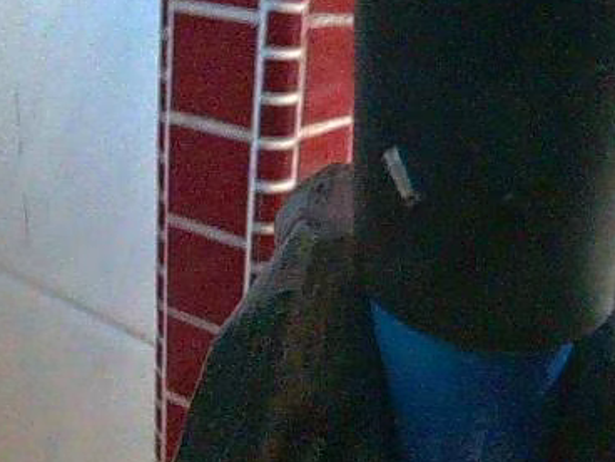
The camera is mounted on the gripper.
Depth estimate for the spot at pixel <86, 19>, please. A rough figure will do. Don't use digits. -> Thirty centimetres
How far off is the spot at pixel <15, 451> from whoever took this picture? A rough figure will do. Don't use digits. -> Forty-seven centimetres
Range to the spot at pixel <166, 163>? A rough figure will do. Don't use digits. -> Twenty-nine centimetres
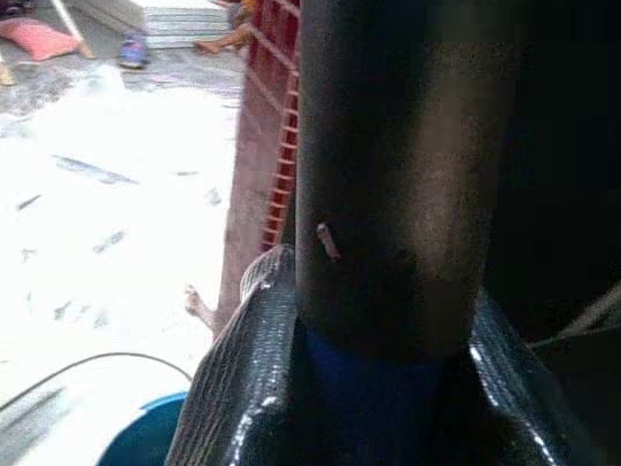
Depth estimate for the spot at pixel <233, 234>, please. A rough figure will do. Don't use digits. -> Seventy centimetres
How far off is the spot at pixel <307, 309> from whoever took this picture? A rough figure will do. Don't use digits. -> Six centimetres
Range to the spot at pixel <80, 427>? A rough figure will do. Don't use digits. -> Eighty-four centimetres
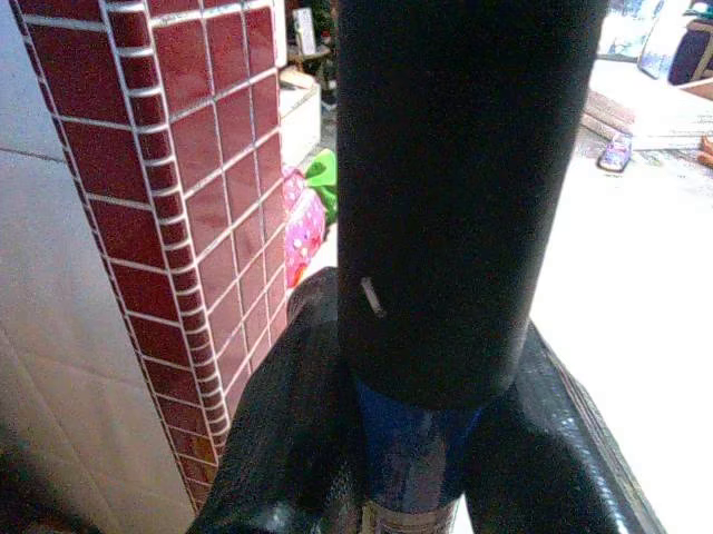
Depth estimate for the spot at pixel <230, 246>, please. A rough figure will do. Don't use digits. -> Thirty-three centimetres
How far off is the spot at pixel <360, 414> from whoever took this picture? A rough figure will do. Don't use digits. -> Six centimetres
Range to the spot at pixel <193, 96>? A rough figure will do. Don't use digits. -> Twenty-five centimetres
